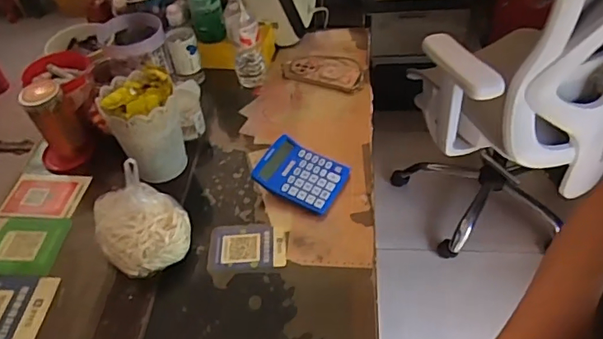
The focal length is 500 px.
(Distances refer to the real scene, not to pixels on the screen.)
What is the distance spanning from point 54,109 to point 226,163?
326mm

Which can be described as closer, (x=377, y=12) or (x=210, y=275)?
(x=210, y=275)

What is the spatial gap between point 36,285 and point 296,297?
42.1cm

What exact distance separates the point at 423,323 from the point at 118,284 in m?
1.06

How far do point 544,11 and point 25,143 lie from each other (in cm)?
234.3

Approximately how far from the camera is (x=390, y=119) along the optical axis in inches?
81.26

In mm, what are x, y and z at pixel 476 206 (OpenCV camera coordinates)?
(573, 120, 1643)

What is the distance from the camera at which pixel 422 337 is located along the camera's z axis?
1527 mm

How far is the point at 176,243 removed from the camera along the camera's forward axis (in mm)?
784

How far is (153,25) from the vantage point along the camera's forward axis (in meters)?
1.11

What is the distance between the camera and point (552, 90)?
3.816ft

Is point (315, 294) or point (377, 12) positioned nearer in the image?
point (315, 294)

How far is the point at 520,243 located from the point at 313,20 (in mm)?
984

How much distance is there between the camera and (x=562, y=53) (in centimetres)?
107.5

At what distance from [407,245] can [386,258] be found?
0.418ft

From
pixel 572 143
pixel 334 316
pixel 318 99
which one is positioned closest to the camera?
pixel 334 316

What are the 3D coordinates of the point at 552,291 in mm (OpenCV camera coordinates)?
(176, 86, 351)

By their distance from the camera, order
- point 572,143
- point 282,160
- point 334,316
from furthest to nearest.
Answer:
point 572,143 → point 282,160 → point 334,316

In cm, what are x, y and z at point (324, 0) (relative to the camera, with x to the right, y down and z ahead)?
(6.7, -48.0, 142.4)

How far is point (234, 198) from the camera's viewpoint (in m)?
0.90

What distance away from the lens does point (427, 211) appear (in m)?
1.77

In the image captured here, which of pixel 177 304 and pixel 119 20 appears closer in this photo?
pixel 177 304

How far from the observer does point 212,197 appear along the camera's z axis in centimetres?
91.0
